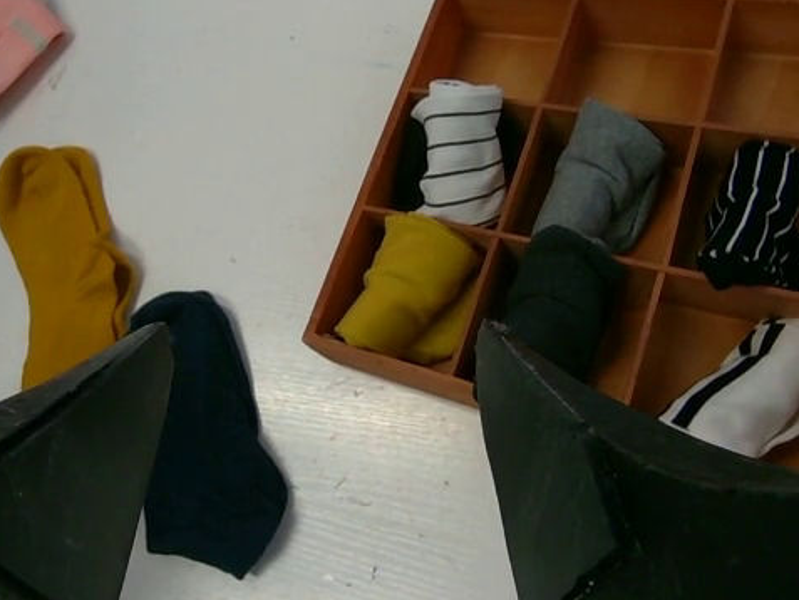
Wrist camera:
> The mustard sock seen at x=424, y=260 less wide than 2 cm? Yes or no?
no
> wondering how long the mustard sock seen at x=424, y=260 is
Measure in cm. Round it.
8 cm
> I'm wondering how far the mustard sock seen at x=424, y=260 is from the navy sock seen at x=216, y=503. Measure in cm. Round it.
19 cm
> Work out how far the navy sock seen at x=216, y=503 is from the camera's viewpoint. Measure in cm. Round it.
39 cm
